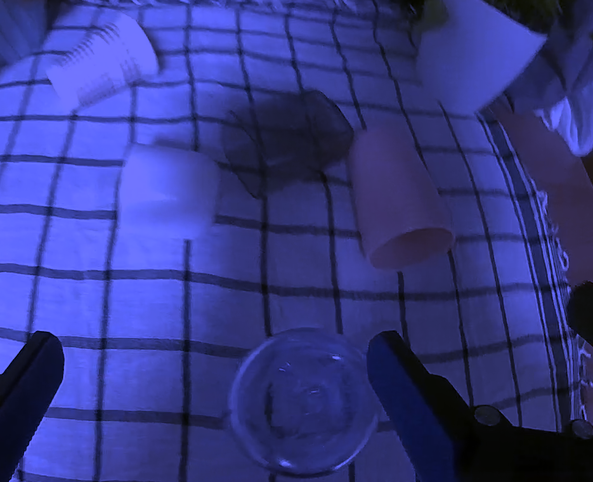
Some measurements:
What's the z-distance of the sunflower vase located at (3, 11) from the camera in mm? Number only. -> 261
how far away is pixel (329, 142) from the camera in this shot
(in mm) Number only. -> 306
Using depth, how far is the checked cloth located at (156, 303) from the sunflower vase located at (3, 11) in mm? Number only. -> 340
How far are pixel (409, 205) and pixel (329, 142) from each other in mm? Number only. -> 82
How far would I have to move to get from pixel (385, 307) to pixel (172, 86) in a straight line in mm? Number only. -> 291
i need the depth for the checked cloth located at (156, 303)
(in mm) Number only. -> 268
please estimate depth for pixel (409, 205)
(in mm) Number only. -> 276
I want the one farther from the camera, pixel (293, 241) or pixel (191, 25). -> pixel (191, 25)
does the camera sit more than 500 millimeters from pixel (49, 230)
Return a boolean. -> false
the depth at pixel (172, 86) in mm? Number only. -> 358
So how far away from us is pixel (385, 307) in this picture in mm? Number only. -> 311
